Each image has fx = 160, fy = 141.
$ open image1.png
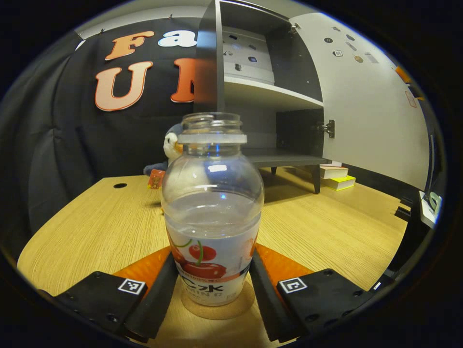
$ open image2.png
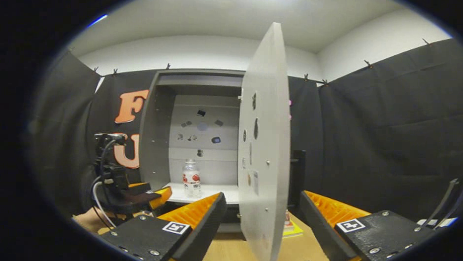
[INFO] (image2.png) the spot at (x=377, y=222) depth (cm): 3.8
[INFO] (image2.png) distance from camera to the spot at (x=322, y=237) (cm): 5.8
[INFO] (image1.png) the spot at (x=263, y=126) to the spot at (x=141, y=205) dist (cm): 54.4
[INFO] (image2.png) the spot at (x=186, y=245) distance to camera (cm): 5.2
